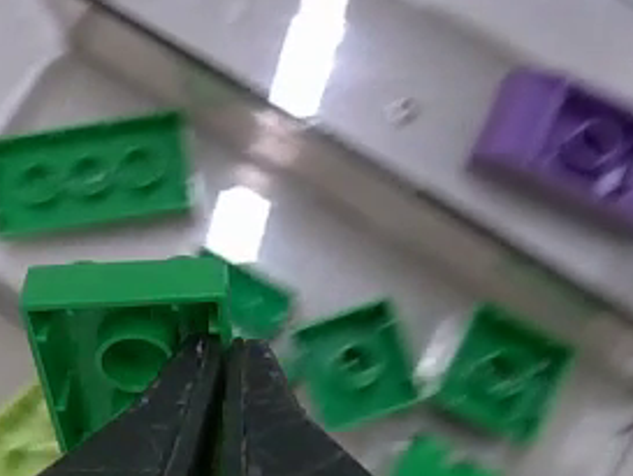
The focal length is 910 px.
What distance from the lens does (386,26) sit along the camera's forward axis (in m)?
0.304

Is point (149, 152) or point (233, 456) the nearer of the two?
point (233, 456)

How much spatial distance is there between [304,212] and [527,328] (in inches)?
3.03

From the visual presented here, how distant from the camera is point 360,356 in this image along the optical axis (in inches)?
10.64

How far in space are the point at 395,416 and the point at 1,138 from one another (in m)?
0.148

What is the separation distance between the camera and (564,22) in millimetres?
306

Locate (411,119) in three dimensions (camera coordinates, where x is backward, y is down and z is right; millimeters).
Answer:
(-298, -38, 30)

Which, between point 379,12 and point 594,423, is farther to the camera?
point 379,12

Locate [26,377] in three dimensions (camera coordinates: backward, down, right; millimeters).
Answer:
(-277, 43, -90)

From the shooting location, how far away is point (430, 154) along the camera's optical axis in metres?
0.296

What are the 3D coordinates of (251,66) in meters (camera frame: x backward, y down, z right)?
(-0.300, -0.056, -0.022)

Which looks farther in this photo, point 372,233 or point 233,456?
point 372,233

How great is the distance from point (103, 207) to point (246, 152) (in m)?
0.050

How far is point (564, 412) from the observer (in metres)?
0.282

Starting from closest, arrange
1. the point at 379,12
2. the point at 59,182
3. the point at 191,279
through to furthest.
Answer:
the point at 191,279 < the point at 59,182 < the point at 379,12

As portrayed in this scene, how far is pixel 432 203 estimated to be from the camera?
292 mm

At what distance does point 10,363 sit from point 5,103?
0.281ft

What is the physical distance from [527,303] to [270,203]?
0.283 feet

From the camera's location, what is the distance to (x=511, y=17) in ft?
1.003

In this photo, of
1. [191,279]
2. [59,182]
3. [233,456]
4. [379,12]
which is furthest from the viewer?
[379,12]

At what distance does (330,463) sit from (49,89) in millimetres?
235

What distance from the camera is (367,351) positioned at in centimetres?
26.9

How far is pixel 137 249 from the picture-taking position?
28.6cm
